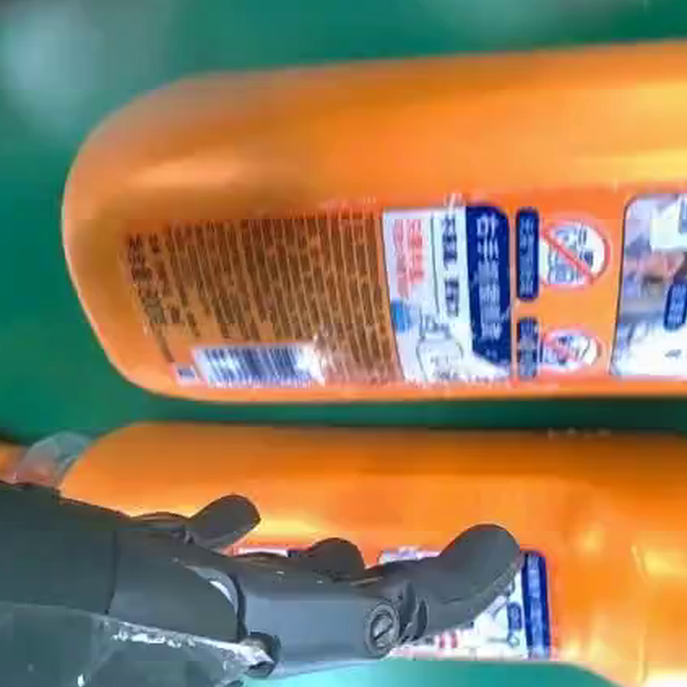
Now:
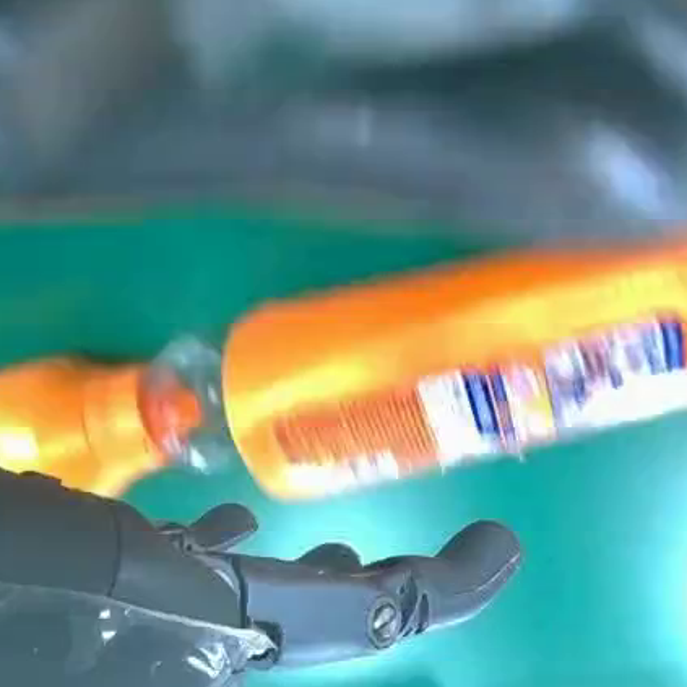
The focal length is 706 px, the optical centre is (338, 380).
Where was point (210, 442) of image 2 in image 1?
hidden
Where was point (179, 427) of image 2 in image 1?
hidden
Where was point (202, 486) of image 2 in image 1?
hidden
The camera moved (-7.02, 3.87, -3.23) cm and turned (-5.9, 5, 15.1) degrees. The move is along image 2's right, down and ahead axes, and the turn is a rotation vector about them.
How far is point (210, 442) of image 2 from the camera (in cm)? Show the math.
In image 1: hidden, so can't triangulate
Estimated depth: about 33.2 cm
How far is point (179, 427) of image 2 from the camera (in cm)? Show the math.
In image 1: hidden, so can't triangulate
Estimated depth: about 32.5 cm
